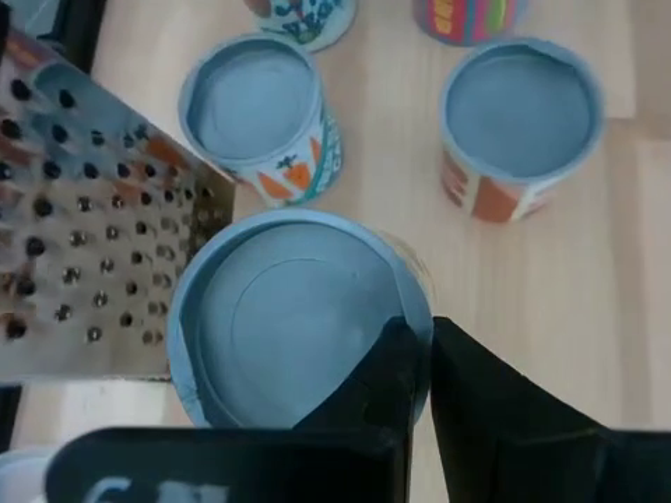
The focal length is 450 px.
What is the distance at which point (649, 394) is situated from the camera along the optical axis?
22.9cm

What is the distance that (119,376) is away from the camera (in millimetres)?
195

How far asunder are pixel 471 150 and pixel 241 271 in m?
0.109

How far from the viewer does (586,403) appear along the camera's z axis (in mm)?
198

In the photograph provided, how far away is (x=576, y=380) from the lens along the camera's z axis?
0.200 m

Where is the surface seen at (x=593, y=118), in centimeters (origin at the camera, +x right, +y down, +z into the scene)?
(10.3, -5.3, 17.1)

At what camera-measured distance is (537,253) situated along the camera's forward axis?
21.8 centimetres

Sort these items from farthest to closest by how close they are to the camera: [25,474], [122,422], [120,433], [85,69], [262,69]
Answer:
[85,69] > [122,422] > [25,474] > [262,69] > [120,433]

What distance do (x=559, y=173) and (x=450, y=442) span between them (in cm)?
13.0

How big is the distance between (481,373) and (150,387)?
0.270 meters

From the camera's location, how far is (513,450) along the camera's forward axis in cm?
5.2

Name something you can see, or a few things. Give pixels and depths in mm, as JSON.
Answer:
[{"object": "dark grater", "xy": [65, 222], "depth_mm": 165}]

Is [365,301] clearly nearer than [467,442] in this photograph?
No

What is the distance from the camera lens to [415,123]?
0.248m

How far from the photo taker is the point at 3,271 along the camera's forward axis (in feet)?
0.478

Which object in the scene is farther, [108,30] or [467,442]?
[108,30]

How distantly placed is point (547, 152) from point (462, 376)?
0.133 metres

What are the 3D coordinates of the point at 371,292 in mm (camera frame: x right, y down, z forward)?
(9, 11, 116)
